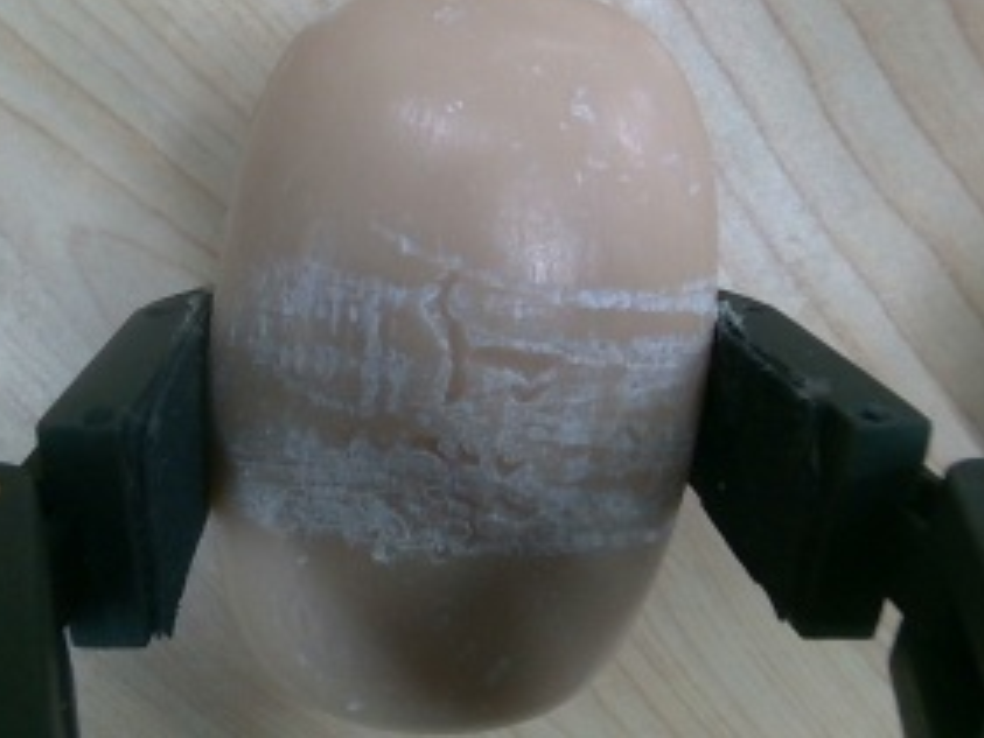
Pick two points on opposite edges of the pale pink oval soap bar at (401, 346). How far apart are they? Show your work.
True span ≈ 5.4 cm
Edges: (214, 320), (703, 390)
Span in the image = sqrt((703 - 214)^2 + (390 - 320)^2) = 494 px
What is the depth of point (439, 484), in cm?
7.6
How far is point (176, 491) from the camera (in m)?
0.077
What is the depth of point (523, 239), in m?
0.071
